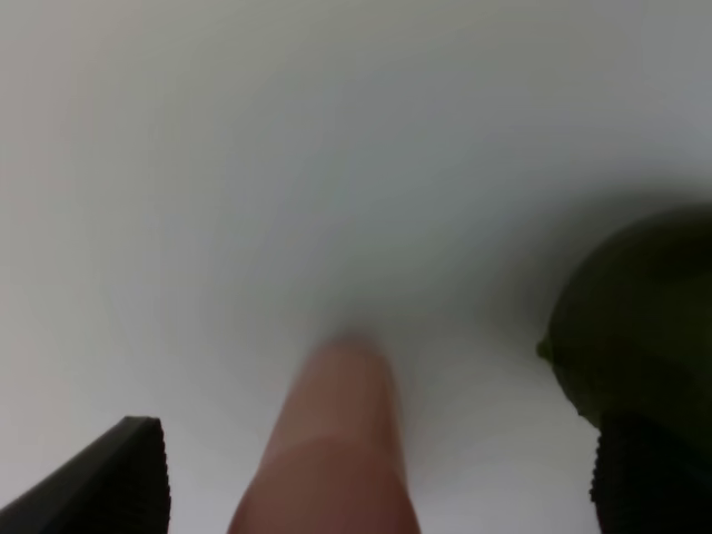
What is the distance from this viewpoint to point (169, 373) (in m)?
0.178

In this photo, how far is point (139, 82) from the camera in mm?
175

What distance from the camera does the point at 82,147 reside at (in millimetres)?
176

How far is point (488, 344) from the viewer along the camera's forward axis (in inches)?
6.90

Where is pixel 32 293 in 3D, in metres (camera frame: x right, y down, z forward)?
(-0.084, 0.008, 0.178)

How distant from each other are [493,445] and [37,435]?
11.9 centimetres

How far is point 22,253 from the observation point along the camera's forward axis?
0.177m

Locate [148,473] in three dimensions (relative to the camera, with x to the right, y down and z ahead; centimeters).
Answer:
(-3.2, 3.3, 10.6)

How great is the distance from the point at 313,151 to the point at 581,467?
107 millimetres

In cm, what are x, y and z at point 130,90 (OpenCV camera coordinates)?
(-5.7, -4.4, 17.5)

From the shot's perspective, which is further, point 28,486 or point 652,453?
point 28,486

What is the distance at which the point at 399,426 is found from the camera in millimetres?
176

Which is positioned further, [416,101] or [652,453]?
[416,101]

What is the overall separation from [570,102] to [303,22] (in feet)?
0.232

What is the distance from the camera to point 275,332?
0.177 metres

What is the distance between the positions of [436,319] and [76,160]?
0.334 ft

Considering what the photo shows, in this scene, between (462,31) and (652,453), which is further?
(462,31)

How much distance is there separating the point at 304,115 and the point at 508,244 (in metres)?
0.062

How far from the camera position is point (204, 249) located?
17.6 cm

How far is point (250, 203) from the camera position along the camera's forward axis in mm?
176

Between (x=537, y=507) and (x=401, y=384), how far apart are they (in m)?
0.048
